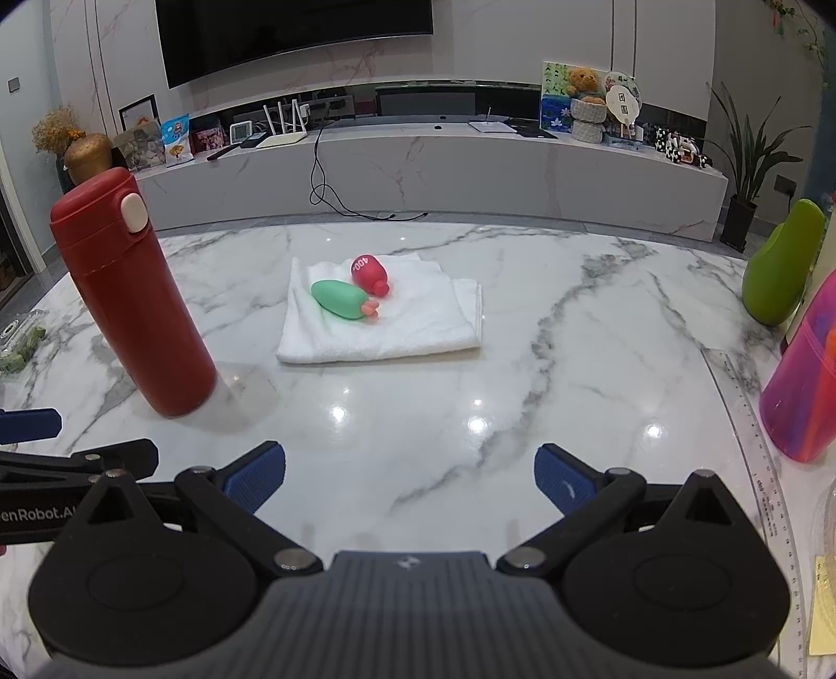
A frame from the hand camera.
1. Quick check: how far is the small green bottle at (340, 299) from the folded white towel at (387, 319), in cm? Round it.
about 4 centimetres
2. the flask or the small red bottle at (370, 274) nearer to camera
the flask
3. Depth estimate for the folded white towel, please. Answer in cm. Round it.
about 31 centimetres
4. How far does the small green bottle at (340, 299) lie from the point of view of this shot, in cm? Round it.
about 31 centimetres
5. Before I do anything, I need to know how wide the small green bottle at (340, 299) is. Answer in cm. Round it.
about 3 centimetres
